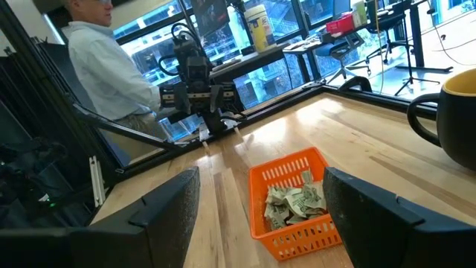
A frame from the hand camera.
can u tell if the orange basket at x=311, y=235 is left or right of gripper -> Right.
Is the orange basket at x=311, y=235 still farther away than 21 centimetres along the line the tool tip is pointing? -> No.
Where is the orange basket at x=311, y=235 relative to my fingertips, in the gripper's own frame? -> 6.7 centimetres right, 13.8 centimetres down and 11.1 centimetres forward.
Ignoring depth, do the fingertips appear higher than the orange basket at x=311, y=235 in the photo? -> Yes.
